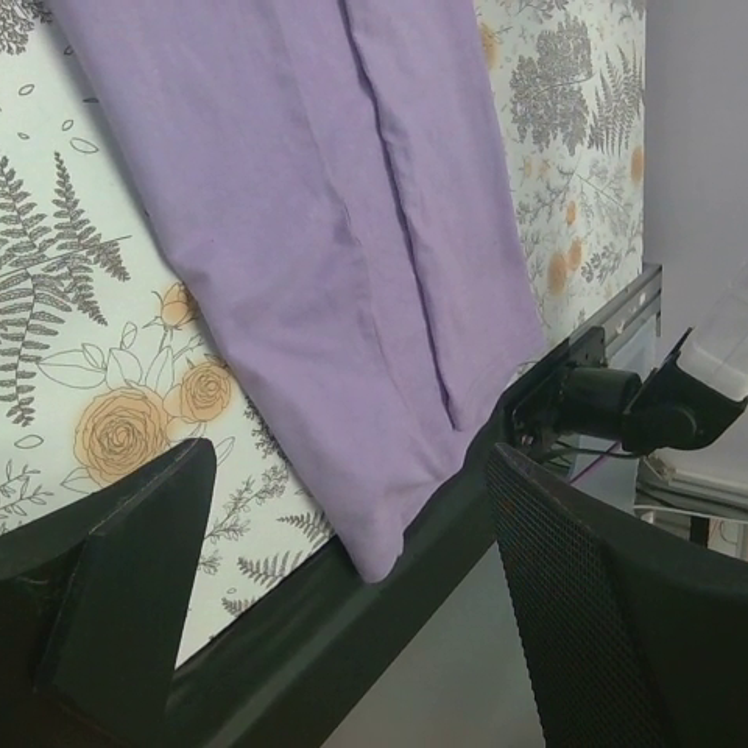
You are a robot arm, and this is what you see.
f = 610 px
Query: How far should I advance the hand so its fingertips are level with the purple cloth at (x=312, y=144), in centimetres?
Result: About 19.0 centimetres.
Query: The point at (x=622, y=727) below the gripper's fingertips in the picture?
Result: Yes.
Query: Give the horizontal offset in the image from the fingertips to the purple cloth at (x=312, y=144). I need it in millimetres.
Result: 18 millimetres left.
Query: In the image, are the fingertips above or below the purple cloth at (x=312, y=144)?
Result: Below.
